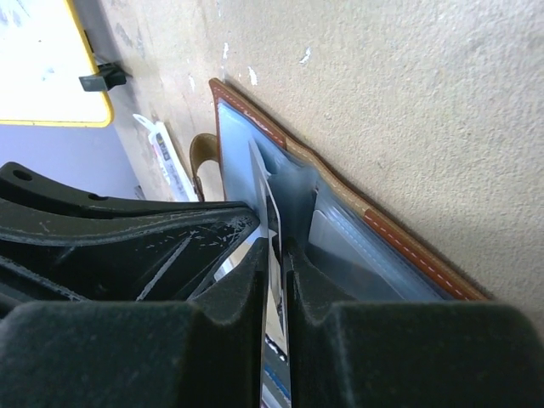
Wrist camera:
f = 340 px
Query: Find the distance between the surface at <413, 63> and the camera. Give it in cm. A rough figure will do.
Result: 8 cm.
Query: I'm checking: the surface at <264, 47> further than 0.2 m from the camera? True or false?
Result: False.
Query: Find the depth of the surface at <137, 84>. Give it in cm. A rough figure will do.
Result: 30 cm.
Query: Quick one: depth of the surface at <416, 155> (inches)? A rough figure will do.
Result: 3 in.
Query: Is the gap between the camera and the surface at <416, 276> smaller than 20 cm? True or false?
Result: True.
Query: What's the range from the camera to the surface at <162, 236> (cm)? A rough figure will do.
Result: 16 cm.
